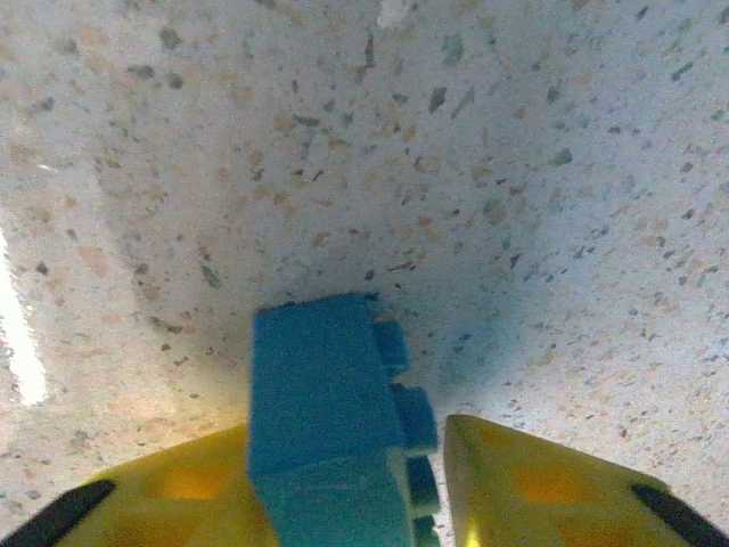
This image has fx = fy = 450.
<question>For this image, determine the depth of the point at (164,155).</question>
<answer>0.060 metres.</answer>
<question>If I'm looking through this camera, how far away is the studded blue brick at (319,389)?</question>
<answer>0.063 metres.</answer>
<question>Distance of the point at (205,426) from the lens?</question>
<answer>0.089 metres.</answer>
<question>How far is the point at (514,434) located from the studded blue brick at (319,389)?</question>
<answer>0.038 metres.</answer>
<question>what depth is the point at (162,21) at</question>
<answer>0.052 metres.</answer>
